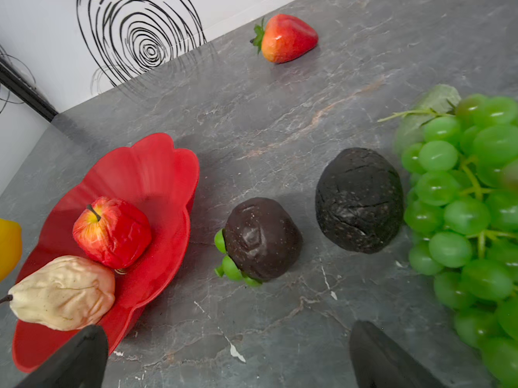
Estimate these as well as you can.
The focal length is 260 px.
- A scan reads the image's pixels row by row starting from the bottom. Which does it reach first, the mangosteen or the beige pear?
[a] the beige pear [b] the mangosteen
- [a]
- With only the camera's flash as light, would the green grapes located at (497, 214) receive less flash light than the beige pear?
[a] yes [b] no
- [b]
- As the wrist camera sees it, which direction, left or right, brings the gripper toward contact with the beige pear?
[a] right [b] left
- [b]
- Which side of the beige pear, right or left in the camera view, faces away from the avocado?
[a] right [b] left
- [b]
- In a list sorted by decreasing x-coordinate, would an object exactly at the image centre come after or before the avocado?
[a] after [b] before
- [a]
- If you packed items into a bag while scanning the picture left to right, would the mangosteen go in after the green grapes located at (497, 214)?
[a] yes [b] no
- [b]
